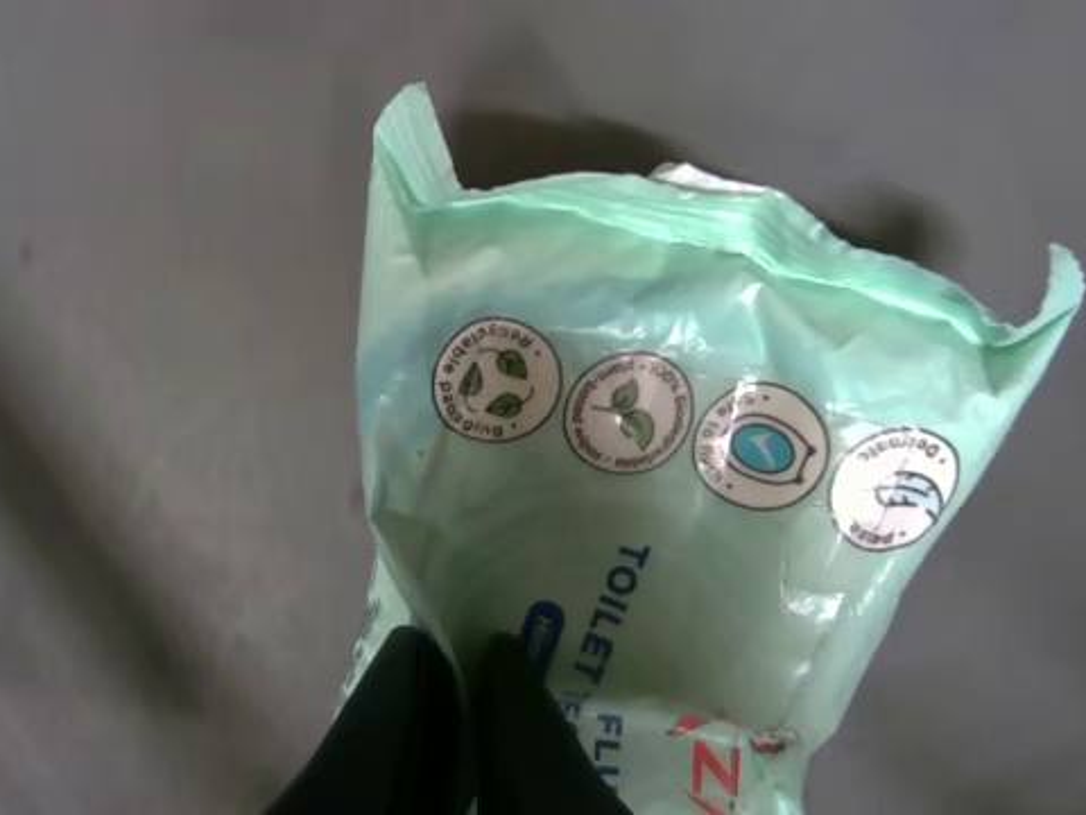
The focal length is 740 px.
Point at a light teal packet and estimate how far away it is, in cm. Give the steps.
Position in the image: (691, 399)
Edges: (360, 407), (926, 549)
Span in pixels = √((926 − 360)² + (549 − 407)²) = 584 px
True span ≈ 6.8 cm
Distance = focal length × true span ÷ span in pixels = 740 × 6.8 ÷ 584 = 8.6 cm
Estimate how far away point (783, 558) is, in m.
0.09
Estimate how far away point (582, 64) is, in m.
0.09
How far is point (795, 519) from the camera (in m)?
0.09
